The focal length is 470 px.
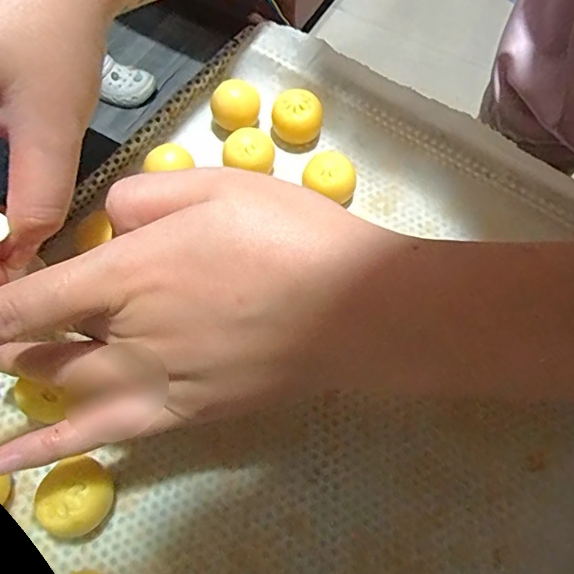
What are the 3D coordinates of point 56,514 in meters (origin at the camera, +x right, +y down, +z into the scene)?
(-0.088, 0.087, 0.181)

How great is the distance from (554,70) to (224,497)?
46.0cm

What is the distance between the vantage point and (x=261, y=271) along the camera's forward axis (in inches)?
5.57

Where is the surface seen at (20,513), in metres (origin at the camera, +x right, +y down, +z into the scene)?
(-0.113, 0.095, 0.200)

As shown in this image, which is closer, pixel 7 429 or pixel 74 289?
pixel 74 289

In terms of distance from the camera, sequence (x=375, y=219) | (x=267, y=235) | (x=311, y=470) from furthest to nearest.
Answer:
(x=375, y=219) > (x=311, y=470) > (x=267, y=235)

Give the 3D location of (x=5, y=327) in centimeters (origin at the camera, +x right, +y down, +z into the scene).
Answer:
(-8.5, 1.2, 14.4)

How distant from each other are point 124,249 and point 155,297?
0.018m

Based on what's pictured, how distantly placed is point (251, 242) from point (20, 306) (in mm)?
73

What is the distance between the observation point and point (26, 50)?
15.8 centimetres

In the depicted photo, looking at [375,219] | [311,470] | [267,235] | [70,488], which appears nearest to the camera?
[267,235]

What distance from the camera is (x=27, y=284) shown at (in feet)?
0.476

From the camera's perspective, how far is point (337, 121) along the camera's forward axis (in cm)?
27.4

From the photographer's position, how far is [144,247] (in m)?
0.145

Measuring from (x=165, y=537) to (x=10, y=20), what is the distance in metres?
0.200

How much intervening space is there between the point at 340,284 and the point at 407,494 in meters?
0.115

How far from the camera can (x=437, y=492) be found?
0.204 m

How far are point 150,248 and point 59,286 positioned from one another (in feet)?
0.098

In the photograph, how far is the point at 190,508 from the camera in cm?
20.1

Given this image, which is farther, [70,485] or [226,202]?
[70,485]

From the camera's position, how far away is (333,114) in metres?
0.275

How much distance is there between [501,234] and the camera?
246mm

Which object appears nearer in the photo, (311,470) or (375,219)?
(311,470)
